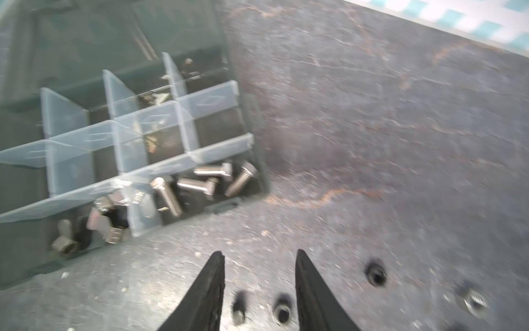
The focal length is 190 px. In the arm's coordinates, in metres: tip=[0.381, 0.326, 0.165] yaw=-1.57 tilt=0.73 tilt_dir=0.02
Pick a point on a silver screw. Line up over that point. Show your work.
Silver screw: at (158, 184)
Where the gripper would land: (260, 232)
Offset right in the image ~ -0.124 m
Offset up in the image ~ 0.054 m
Image right, in the arm's axes = (cos(yaw), sin(yaw)) = (cos(-1.57), sin(-1.57)) = (0.001, -1.000)
Image up, in the arm's axes = (-sin(yaw), cos(yaw)) = (1.000, 0.001)
Move = offset right * image right + offset up * image up = -0.124 * (0.001, -1.000) + 0.054 * (1.000, 0.001) = (0.054, 0.124) m
Goal = tip + move = (0.381, 0.326) + (0.054, 0.124) = (0.435, 0.450) m
Length of the move = sqrt(0.054**2 + 0.124**2) = 0.135 m
Lined up before the move (within 0.02 m)? 0.135 >= 0.02, so no
